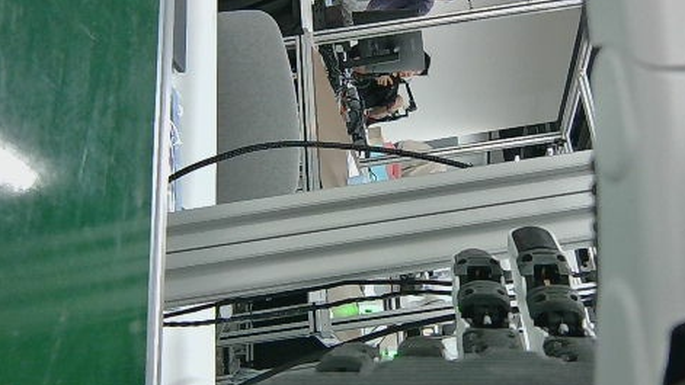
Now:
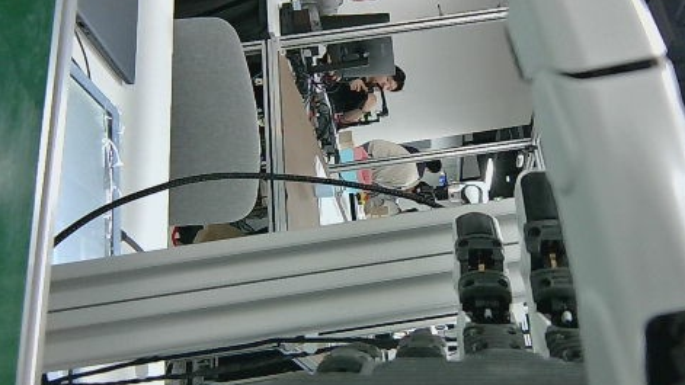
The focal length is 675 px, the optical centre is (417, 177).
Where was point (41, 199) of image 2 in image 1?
[161, 140]
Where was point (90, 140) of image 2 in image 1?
hidden
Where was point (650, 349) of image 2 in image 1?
on the gripper
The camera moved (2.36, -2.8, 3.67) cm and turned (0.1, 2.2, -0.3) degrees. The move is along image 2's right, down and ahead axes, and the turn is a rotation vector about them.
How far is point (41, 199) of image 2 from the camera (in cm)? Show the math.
In image 1: (161, 140)
Lens distortion: small
Without the rotation = (161, 140) rotated by (-0.1, -2.2, 0.3) degrees = (131, 139)
Disparity in x = 131 - 41 = 90 px
Pixels from centre = 131 - 417 = -286 px
Depth = (focal length * move right - pixels from centre * move ahead) / disparity = (675 * 2.36 - (-286) * 3.67) / 90 = (1593 - (-1049.62)) / 90 = 2642.62 / 90 = 29.4 cm
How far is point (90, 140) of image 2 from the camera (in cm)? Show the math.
In image 1: hidden, so can't triangulate
Estimated depth: about 80.2 cm
